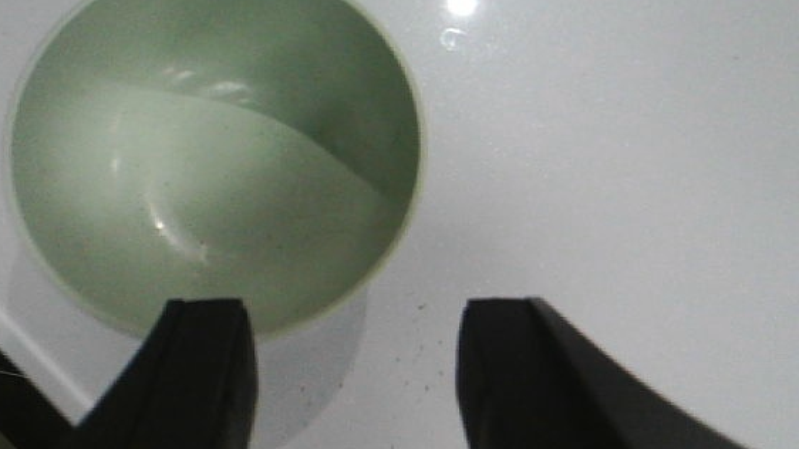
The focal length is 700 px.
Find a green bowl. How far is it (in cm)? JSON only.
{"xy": [216, 138], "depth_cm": 26.9}
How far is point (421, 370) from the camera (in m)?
0.266
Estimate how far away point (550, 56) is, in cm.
30.7
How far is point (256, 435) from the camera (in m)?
0.257
